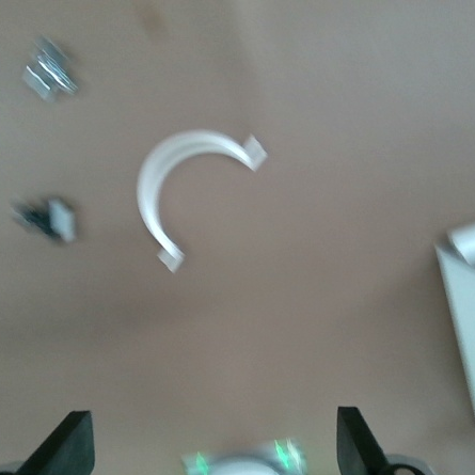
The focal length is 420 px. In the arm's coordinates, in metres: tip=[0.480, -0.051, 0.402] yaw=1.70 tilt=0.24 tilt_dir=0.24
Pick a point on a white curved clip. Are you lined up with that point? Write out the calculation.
White curved clip: pixel (193, 143)
Spot straight below the gripper: (226, 210)
Offset right in the image ≈ -0.038 m
Offset up in the image ≈ 0.088 m
Image right, in the arm's axes = (cos(yaw), sin(yaw)) = (cos(1.70), sin(1.70)) = (-0.129, 0.992)
Image up, in the arm's axes = (-sin(yaw), cos(yaw)) = (-0.992, -0.129)
Move = offset right * image right + offset up * image up = -0.038 * (-0.129, 0.992) + 0.088 * (-0.992, -0.129) = (-0.082, -0.049) m
Goal = tip + move = (0.480, -0.051) + (-0.082, -0.049) = (0.398, -0.100) m
Distance to move = sqrt((-0.082)^2 + (-0.049)^2) = 0.096 m
Lined up (within 0.02 m)? 0.096 >= 0.02, so no
